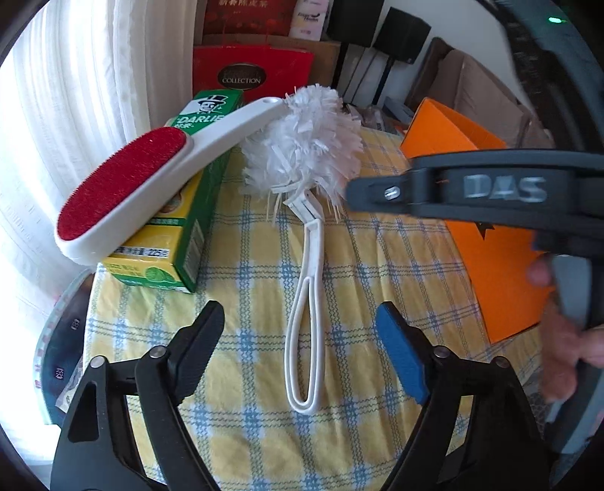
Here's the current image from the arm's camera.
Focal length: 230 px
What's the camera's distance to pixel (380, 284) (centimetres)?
16.5 centimetres or so.
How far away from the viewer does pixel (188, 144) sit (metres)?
Somewhere near 0.118 metres.
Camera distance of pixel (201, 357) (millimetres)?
The camera is 77 millimetres from pixel (201, 357).
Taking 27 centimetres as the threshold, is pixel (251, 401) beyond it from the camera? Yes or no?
No
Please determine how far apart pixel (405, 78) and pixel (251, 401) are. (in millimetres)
~1252 millimetres
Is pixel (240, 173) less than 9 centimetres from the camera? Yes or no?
No
